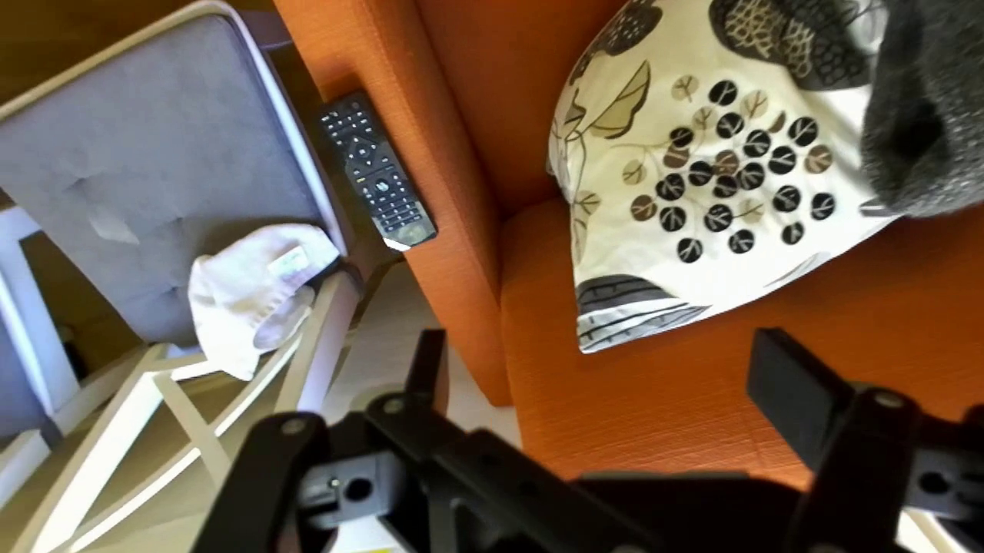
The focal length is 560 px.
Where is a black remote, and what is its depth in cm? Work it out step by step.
Location: (379, 168)
Endpoints: (338, 99), (415, 245)
Size in pixels = sqrt((415 - 338)**2 + (245 - 99)**2) = 165 px
Real size ~ 15.9 cm
Depth = focal length * real size / size in pixels = 560 * 15.9 / 165 = 54.0 cm
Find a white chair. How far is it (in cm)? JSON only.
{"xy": [154, 139], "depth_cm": 76.0}
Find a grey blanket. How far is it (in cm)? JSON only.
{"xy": [931, 114], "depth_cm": 29.9}
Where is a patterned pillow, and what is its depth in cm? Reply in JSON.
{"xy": [715, 168], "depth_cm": 43.0}
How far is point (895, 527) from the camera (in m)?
0.07
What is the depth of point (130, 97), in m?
0.73
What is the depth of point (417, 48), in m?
0.62
